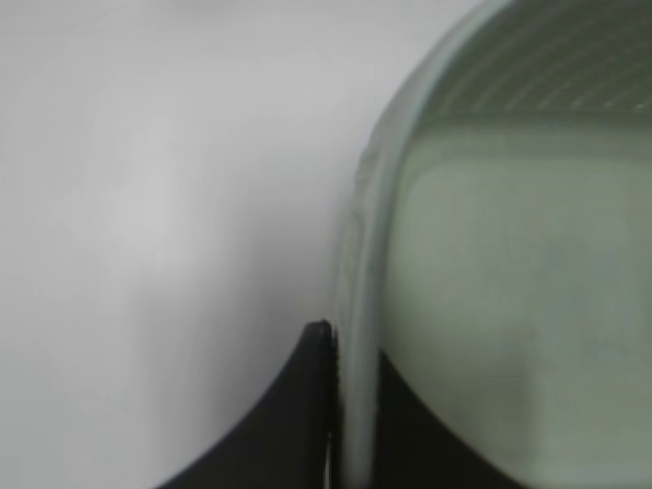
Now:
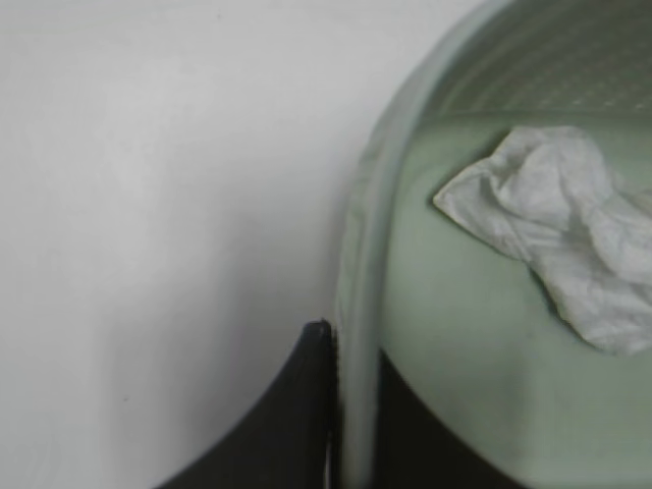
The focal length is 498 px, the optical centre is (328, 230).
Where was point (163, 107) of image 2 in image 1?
[127, 243]
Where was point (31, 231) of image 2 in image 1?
[28, 365]
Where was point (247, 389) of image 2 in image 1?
hidden
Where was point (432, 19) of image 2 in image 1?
[353, 132]
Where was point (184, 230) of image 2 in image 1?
[158, 345]
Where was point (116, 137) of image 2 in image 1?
[90, 274]
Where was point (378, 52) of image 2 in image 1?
[309, 167]
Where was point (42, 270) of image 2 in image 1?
[41, 396]
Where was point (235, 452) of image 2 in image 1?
on the gripper
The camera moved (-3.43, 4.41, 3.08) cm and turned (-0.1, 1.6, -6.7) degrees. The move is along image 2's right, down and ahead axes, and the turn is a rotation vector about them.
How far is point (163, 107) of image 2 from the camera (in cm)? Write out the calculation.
Match in image 1: (127, 243)
Lens distortion: small
With the camera's turn undone = (127, 243) rotated by (0.1, -1.6, 6.7) degrees = (111, 218)
Parallax in y = 218 - 107 = 111 px
Pixels from centre = 218 - 230 = -12 px
Depth = (focal length * move down - pixels from centre * move ahead) / parallax = (498 * 4.41 - (-12) * 3.08) / 111 = (2196.18 - (-36.96)) / 111 = 2233.14 / 111 = 20.1 cm
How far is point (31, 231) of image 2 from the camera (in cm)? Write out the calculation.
Match in image 1: (28, 365)
Lens distortion: small
With the camera's turn undone = (28, 365) rotated by (0.1, -1.6, 6.7) degrees = (-5, 329)
Parallax in y = 329 - 231 = 98 px
Pixels from centre = 329 - 230 = 99 px
Depth = (focal length * move down - pixels from centre * move ahead) / parallax = (498 * 4.41 - 99 * 3.08) / 98 = (2196.18 - 304.92) / 98 = 1891.26 / 98 = 19.3 cm
